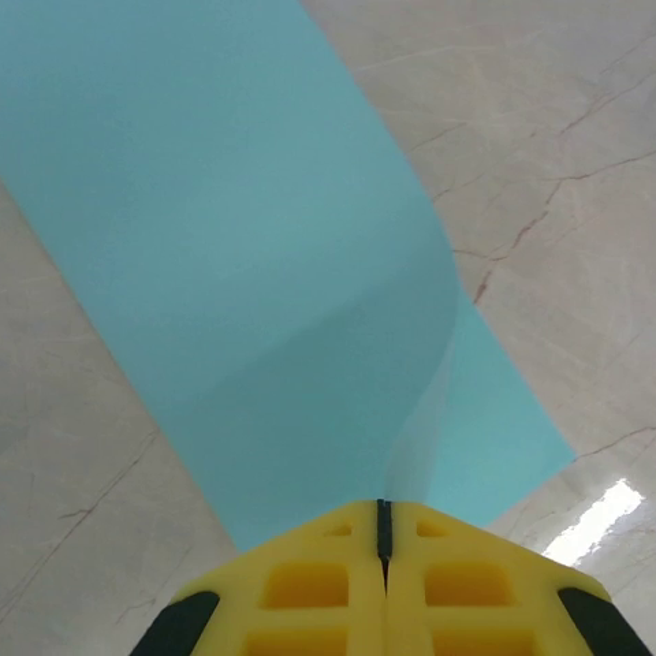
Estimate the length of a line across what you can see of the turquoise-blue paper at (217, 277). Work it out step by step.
Real span ≈ 10.2 cm
Edges: (109, 346), (403, 160)
Span in pixels = √((403 − 109)² + (346 − 160)²) = 348 px
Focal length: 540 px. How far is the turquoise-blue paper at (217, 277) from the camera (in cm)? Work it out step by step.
Depth = focal length × real span ÷ span in pixels = 540 × 10.2 ÷ 348 = 15.8 cm
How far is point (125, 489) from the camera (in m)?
0.144
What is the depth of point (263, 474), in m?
0.148
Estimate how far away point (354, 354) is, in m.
0.156
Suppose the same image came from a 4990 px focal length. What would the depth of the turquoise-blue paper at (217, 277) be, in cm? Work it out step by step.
Depth = focal length × real span ÷ span in pixels = 4990 × 10.2 ÷ 348 = 146.3 cm
